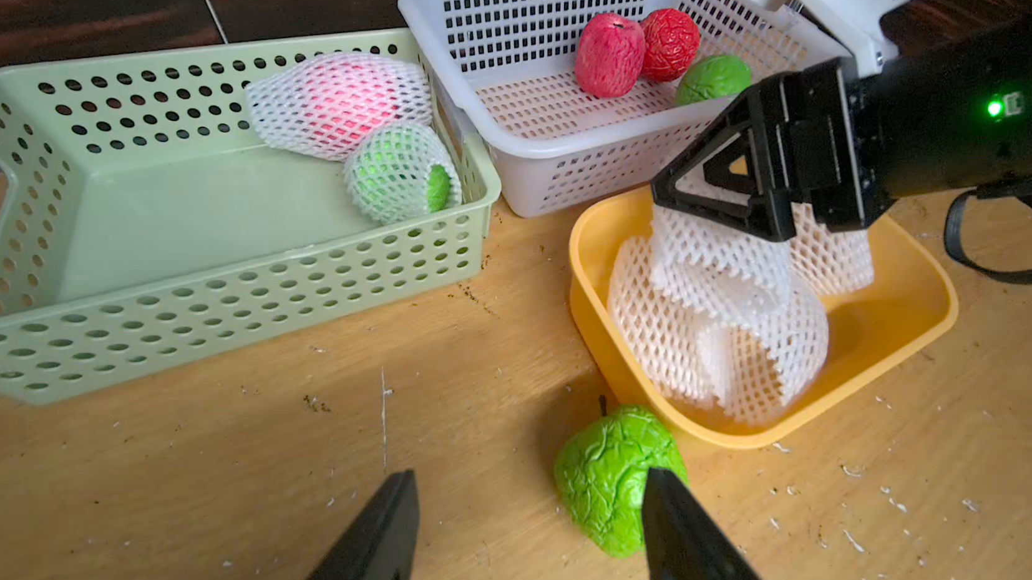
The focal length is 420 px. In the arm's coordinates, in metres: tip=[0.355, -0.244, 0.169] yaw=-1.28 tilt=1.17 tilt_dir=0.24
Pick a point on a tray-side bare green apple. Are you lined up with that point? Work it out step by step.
Tray-side bare green apple: pixel (603, 464)
Going straight down, the gripper lands at: (487, 571)
Offset right in the image ≈ 0.049 m
Offset up in the image ≈ 0.032 m
Image right, in the arm's axes = (cos(yaw), sin(yaw)) = (cos(-1.28), sin(-1.28)) = (0.287, -0.958)
Image up, in the arm's axes = (-sin(yaw), cos(yaw)) = (0.958, 0.287)
Move = offset right × image right + offset up × image up = 0.049 × (0.287, -0.958) + 0.032 × (0.958, 0.287) = (0.045, -0.038) m
Target = tip + move = (0.355, -0.244) + (0.045, -0.038) = (0.400, -0.282) m
Length of the move = √(0.045² + (-0.038)²) = 0.059 m
Lined up (within 0.02 m)? 0.059 ≥ 0.02, so no
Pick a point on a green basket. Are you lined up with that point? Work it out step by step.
Green basket: pixel (169, 323)
Going straight down, the gripper lands at: (487, 571)
Offset right in the image ≈ -0.177 m
Offset up in the image ≈ 0.096 m
Image right, in the arm's axes = (cos(yaw), sin(yaw)) = (cos(-1.28), sin(-1.28)) = (0.287, -0.958)
Image up, in the arm's axes = (-sin(yaw), cos(yaw)) = (0.958, 0.287)
Move = offset right × image right + offset up × image up = -0.177 × (0.287, -0.958) + 0.096 × (0.958, 0.287) = (0.041, 0.197) m
Target = tip + move = (0.355, -0.244) + (0.041, 0.197) = (0.396, -0.047) m
Length of the move = √(0.041² + 0.197²) = 0.201 m
Lined up (within 0.02 m)? 0.201 ≥ 0.02, so no
